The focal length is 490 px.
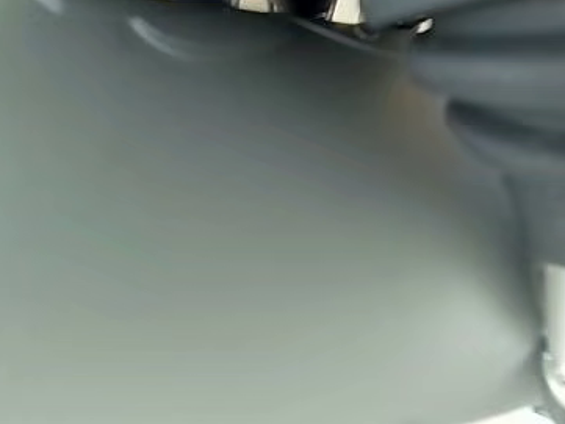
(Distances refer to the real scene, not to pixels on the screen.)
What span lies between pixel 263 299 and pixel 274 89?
0.032 m

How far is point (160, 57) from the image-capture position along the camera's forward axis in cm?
7.2

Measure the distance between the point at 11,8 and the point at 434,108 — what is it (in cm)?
6.7

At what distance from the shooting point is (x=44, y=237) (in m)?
0.062

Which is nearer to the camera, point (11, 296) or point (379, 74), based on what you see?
point (11, 296)

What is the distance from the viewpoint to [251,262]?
0.070 m

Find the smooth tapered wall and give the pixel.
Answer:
(224, 294)

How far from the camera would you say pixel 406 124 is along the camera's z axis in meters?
0.085

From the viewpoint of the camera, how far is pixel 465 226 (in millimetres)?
82

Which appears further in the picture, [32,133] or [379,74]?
[379,74]

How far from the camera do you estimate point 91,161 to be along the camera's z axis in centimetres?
6.4

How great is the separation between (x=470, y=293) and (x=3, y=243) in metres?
0.070

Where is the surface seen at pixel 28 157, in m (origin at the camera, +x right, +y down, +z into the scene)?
(-0.032, -0.007, 0.062)

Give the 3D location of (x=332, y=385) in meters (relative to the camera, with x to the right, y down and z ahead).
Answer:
(0.008, 0.027, 0.076)

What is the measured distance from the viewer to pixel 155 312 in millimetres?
66

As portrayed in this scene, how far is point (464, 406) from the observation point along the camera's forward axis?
3.31 inches
